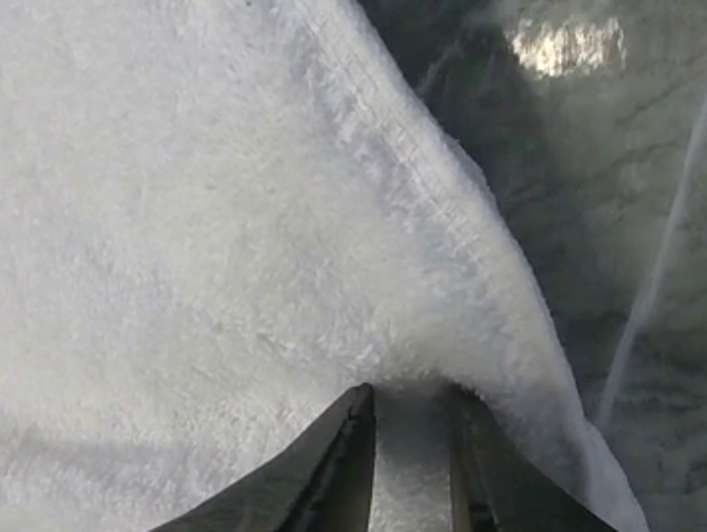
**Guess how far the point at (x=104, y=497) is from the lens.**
roughly 21.0 cm

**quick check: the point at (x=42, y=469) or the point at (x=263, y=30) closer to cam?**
the point at (x=263, y=30)

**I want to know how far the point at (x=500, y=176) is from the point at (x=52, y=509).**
roughly 16.0 cm

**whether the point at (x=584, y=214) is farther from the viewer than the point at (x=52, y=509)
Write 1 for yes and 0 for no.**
0

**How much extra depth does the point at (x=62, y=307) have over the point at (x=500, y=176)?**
roughly 6.3 cm

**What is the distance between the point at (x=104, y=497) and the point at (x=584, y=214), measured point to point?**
roughly 14.8 cm

